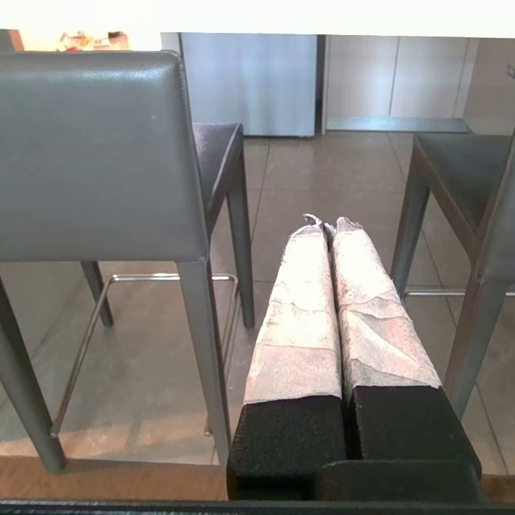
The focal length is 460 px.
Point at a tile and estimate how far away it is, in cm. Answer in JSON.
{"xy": [333, 162], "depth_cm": 217.7}
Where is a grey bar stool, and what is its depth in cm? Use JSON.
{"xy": [54, 165], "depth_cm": 53.2}
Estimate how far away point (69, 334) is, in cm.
126.1
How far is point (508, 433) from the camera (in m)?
1.02
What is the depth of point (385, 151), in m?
2.25
